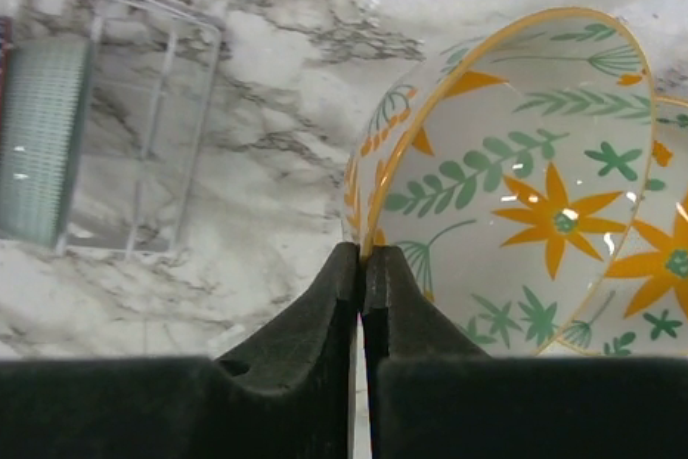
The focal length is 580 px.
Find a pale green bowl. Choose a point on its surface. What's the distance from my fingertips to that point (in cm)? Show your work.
Where the fingertips would meet: pixel (367, 252), depth ≈ 14.9 cm
Pale green bowl: pixel (47, 71), depth ≈ 26.1 cm
Forward = object depth − fingertip depth = 26.1 − 14.9 = 11.2 cm
Right of the fingertips ≈ -15.0 cm
Down from the fingertips ≈ -6.8 cm
Distance = √(forward² + right² + down²) = √(11.2² + (-15.0)² + (-6.8)²) = 19.9 cm
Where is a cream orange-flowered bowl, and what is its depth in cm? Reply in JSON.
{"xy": [501, 163], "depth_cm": 19.1}
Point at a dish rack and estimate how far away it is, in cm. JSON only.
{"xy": [157, 49], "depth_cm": 37.0}
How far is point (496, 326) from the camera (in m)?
0.189
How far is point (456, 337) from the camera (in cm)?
8.7
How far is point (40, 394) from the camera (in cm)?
3.3
